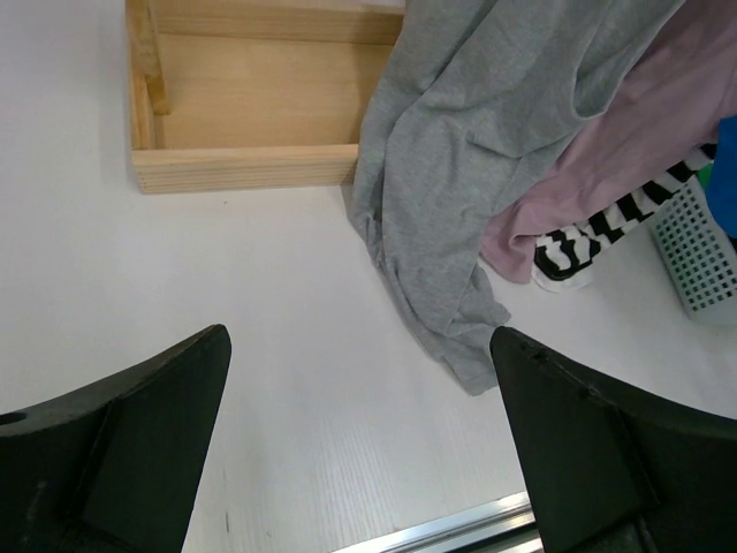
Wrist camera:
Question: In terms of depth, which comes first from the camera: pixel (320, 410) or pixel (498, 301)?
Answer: pixel (320, 410)

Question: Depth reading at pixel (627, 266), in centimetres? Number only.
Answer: 57.4

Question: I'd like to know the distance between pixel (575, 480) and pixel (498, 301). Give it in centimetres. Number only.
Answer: 42.3

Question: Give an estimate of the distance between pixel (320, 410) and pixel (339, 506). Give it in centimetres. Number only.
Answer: 8.2

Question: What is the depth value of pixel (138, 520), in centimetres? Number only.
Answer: 8.9

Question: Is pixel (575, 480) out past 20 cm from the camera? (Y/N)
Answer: N

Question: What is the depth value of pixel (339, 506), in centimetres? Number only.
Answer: 38.2

